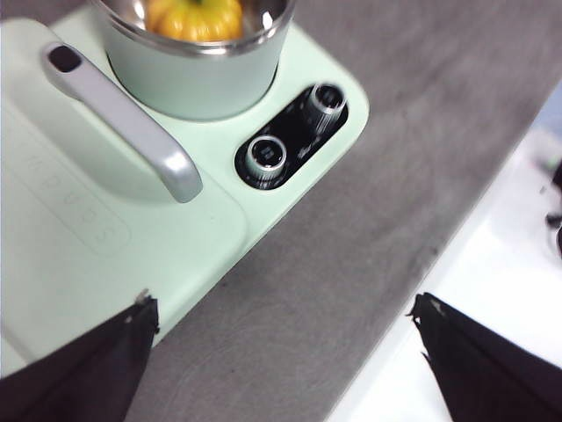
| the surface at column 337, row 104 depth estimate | 36.3 centimetres |
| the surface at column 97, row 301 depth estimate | 25.7 centimetres |
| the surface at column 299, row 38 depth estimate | 40.4 centimetres |
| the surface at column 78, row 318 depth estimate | 25.2 centimetres |
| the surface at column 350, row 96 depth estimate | 39.0 centimetres |
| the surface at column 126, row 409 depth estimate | 10.5 centimetres |
